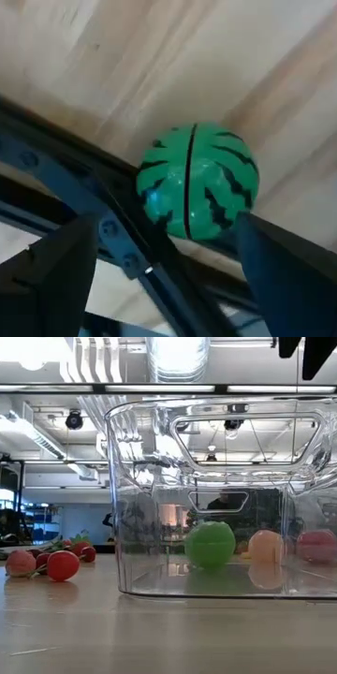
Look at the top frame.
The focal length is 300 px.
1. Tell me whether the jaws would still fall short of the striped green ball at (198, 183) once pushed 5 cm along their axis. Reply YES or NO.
NO
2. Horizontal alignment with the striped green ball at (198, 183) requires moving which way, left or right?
right
